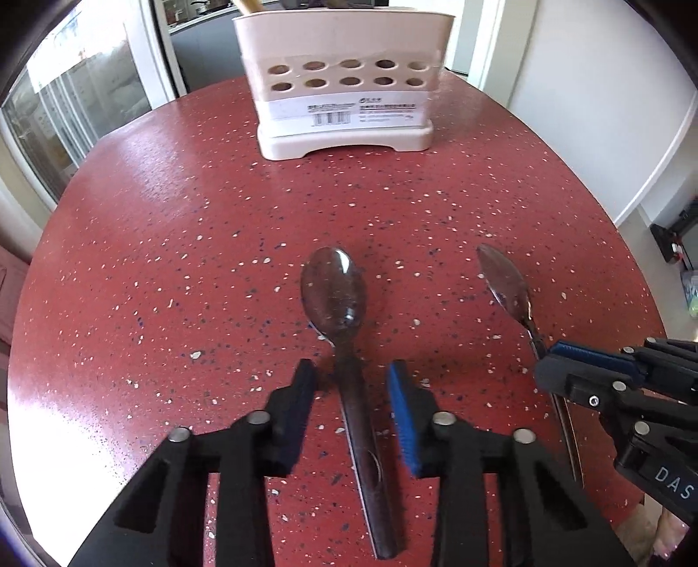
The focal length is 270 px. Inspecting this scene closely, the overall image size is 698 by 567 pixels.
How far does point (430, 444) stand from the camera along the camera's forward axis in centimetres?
7.1

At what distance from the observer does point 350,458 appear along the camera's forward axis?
4.35 inches

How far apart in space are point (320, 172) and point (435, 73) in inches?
4.87

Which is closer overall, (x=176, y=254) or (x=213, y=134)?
(x=176, y=254)

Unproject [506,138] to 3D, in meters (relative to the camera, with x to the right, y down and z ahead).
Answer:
(0.182, -0.188, 0.238)

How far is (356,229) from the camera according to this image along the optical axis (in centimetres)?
16.8

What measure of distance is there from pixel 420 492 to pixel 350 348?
0.265 feet

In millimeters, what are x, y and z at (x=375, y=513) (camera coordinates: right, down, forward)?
(11, 98, 94)

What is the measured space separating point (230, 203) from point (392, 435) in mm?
189

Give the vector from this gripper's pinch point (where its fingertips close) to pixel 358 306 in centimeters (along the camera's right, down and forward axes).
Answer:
(0.4, -3.1, 0.1)

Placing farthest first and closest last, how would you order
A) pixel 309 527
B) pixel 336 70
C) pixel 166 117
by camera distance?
pixel 166 117
pixel 336 70
pixel 309 527

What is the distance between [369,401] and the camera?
0.12m

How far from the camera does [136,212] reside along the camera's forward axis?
0.606ft

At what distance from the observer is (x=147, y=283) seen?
0.15 m

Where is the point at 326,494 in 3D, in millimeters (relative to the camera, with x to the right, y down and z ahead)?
(-12, 92, 102)

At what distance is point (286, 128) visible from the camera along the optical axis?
0.582ft

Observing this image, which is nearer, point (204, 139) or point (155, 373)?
point (155, 373)

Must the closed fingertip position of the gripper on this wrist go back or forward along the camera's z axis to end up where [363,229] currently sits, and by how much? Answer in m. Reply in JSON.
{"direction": "forward", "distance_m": 0.037}

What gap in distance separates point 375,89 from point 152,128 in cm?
37.7

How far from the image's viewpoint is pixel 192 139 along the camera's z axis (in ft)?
0.78

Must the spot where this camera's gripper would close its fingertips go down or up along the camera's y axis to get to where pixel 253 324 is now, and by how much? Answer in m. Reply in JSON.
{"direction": "up", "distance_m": 0.021}

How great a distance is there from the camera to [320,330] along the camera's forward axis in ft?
0.42

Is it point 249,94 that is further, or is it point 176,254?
point 249,94

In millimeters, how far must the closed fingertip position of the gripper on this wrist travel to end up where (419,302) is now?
52

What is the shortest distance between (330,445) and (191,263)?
14.2 centimetres

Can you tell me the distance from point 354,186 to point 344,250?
60 mm

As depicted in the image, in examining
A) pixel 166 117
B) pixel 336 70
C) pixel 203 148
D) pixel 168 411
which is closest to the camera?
pixel 168 411
